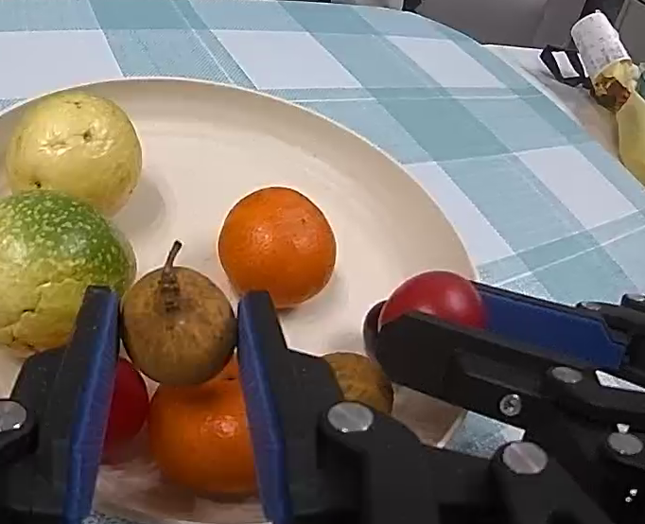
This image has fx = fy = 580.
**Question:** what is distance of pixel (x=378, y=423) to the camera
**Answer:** 8.7 centimeters

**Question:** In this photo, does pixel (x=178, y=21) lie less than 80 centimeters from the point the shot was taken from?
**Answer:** yes

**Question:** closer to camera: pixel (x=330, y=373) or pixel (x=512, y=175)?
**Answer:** pixel (x=330, y=373)

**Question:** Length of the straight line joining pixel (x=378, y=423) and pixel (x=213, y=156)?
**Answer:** 18.3 centimeters

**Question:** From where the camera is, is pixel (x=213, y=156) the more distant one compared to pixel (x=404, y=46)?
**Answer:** no

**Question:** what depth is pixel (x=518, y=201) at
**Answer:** 31.7 centimeters

